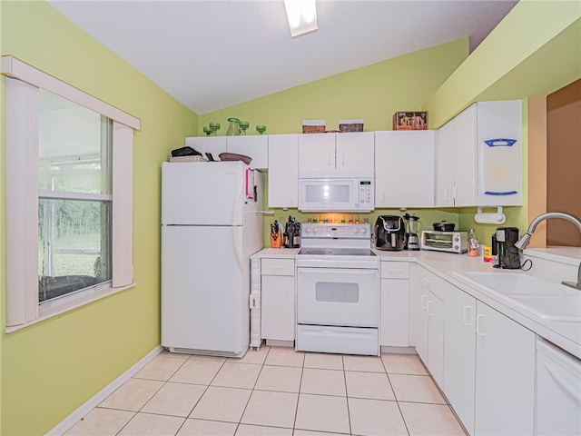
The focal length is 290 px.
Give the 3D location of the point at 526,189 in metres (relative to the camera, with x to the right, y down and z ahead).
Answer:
(1.60, -0.19, 1.97)

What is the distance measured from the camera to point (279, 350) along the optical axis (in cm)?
264

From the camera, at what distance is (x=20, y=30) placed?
55.5 inches

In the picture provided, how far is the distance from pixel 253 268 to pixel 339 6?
2139 mm

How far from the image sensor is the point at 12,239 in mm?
1382

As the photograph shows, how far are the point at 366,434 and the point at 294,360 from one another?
92 centimetres

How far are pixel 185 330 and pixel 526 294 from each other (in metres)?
2.40

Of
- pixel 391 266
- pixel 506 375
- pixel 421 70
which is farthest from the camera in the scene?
pixel 421 70

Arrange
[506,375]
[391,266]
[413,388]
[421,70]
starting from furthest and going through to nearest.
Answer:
[421,70]
[391,266]
[413,388]
[506,375]

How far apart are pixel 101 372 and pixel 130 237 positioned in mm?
914

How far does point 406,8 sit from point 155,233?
269cm

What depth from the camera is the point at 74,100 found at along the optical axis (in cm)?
168

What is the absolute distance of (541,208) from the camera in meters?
1.95

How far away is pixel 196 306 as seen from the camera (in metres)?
2.50

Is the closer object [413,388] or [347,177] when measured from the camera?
[413,388]

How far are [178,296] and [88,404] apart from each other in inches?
35.5

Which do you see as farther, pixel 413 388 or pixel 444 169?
pixel 444 169

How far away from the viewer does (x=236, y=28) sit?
6.75 feet

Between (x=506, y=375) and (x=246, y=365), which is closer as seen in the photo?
(x=506, y=375)

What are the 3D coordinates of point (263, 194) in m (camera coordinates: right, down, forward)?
(-0.30, -0.26, 3.24)

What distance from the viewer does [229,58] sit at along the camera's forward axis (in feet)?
7.83

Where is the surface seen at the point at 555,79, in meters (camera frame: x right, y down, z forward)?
(1.54, -0.81, 1.70)

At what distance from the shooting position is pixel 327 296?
102 inches
